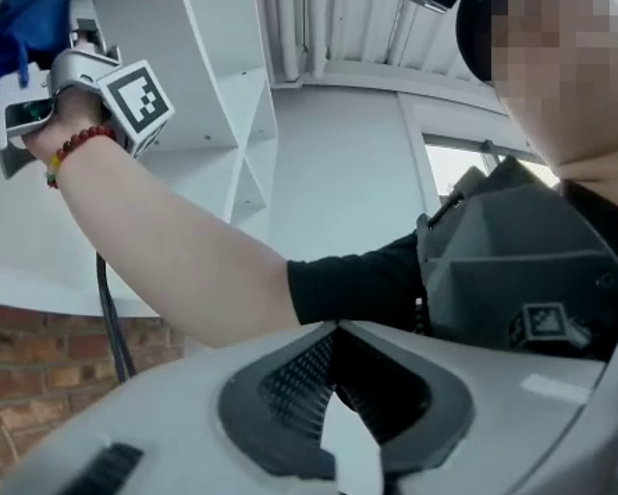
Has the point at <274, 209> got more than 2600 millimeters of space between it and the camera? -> no
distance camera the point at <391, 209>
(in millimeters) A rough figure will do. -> Close to 1031 millimeters.
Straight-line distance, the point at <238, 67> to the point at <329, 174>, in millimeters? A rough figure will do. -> Roughly 712 millimeters.
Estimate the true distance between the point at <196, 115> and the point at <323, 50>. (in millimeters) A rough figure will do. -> My estimate is 1025 millimeters.
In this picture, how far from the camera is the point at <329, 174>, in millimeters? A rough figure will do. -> Maybe 1093 millimeters.
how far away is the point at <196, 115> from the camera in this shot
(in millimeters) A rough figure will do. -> About 310 millimeters from the camera.
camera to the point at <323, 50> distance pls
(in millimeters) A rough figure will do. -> 856 millimeters, roughly.
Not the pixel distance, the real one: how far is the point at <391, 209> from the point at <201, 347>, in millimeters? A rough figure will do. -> 1011 millimeters
